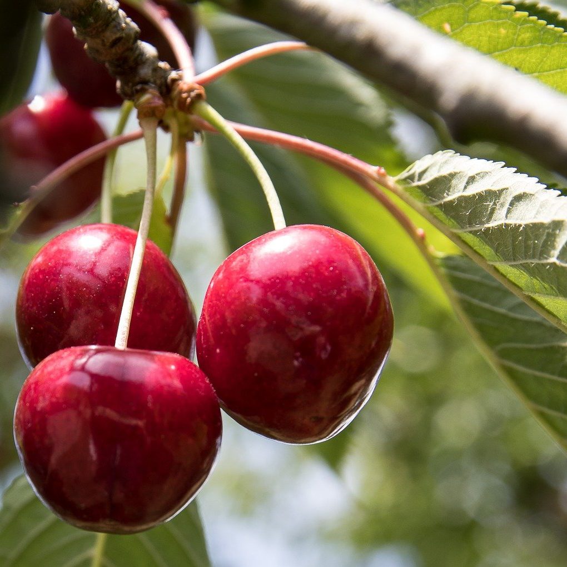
What's the depth of the long green stem at pixel (142, 233) in this frame? Use centimeters. Digits only. Answer: 13.5
Checking: how far is the long green stem at pixel (142, 233) from the cherry at pixel (295, 333)? Use centimeters. Digits only. Answer: 2.3
How much jaw opening does the cherry at pixel (295, 333) require? Use centimeters. Digits only. Answer: 2.4
